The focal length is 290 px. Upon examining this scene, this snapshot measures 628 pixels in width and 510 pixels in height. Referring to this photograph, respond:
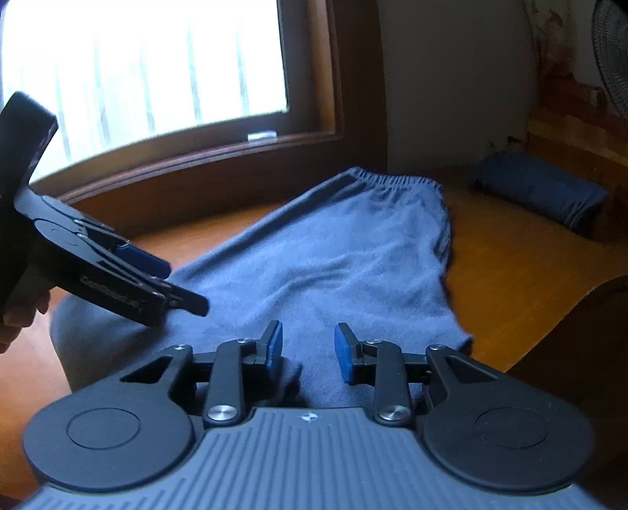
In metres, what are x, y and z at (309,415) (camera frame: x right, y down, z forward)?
(-0.002, 0.033, 0.061)

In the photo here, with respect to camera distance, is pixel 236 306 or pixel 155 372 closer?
pixel 155 372

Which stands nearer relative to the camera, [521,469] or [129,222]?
[521,469]

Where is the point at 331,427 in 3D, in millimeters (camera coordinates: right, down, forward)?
(2, 33, 55)

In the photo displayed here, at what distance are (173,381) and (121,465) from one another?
1.21 inches

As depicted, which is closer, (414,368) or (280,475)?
(280,475)

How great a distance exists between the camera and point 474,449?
0.147ft

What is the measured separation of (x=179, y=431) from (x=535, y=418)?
0.08 metres

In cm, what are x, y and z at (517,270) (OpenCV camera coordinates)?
(17.3, 0.1, 21.2)

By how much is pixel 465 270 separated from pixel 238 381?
206 millimetres

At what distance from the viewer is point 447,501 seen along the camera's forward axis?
34mm

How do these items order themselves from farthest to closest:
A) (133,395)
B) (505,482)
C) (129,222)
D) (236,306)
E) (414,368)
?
(129,222) > (236,306) > (414,368) > (133,395) > (505,482)

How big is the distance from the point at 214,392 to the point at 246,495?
3.3 centimetres

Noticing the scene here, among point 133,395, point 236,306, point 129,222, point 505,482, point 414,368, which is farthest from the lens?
point 129,222

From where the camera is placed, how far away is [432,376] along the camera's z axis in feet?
0.26

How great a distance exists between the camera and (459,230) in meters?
0.28

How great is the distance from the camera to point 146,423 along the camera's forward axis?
0.05m

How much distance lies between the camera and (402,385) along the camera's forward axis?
70mm

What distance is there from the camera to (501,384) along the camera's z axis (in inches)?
2.45

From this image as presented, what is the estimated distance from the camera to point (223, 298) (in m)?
0.17

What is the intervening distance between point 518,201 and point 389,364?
408mm

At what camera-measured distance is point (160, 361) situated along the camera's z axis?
7.7 centimetres
